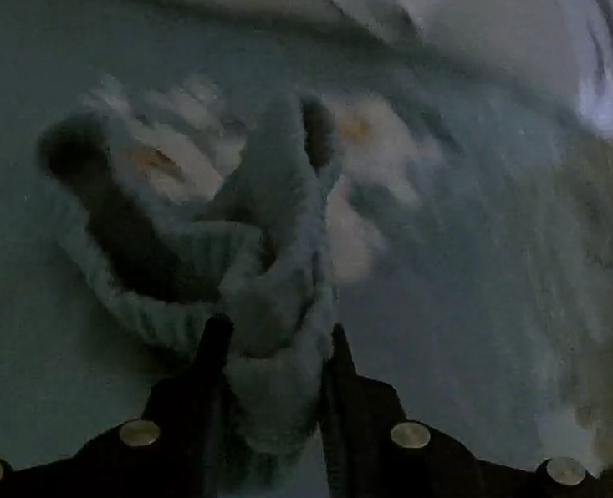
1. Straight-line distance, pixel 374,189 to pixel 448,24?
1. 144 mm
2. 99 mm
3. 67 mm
1
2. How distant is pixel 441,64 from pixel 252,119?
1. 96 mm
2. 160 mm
2
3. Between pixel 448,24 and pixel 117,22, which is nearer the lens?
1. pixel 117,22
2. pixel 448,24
1
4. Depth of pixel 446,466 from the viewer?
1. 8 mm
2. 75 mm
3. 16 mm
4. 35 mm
2
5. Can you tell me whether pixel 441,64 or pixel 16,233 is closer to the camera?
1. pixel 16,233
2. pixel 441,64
1
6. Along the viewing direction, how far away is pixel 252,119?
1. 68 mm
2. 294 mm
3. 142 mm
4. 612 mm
2
